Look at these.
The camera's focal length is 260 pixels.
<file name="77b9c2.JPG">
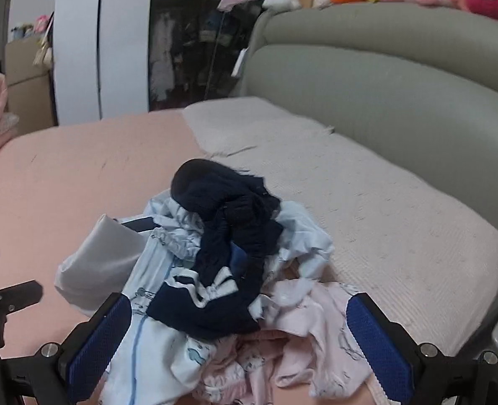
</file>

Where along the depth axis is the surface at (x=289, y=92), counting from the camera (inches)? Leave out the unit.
38.2
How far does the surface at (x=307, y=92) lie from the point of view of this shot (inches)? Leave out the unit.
34.5
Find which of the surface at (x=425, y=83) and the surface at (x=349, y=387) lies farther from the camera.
surface at (x=425, y=83)
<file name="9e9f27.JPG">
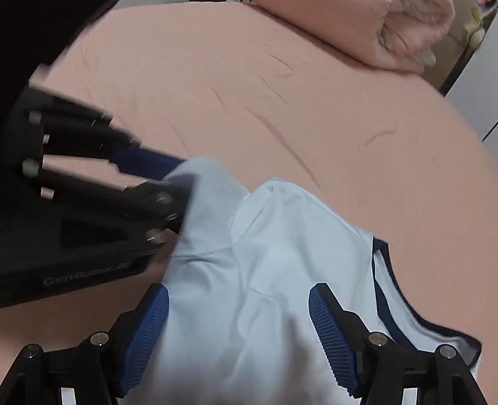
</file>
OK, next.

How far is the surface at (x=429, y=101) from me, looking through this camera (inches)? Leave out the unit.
25.8
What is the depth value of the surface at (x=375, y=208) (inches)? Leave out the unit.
12.2
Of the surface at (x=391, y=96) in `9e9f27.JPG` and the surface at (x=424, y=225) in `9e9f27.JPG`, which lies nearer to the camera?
surface at (x=424, y=225) in `9e9f27.JPG`
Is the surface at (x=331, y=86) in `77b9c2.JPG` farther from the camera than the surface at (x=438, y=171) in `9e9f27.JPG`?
Yes.
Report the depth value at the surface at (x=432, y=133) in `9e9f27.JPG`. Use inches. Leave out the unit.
20.0
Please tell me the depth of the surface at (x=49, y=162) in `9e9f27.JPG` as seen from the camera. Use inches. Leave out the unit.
8.3
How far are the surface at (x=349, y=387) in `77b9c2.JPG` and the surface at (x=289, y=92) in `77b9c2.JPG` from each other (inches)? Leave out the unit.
39.1
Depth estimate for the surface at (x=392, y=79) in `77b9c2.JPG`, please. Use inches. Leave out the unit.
23.0
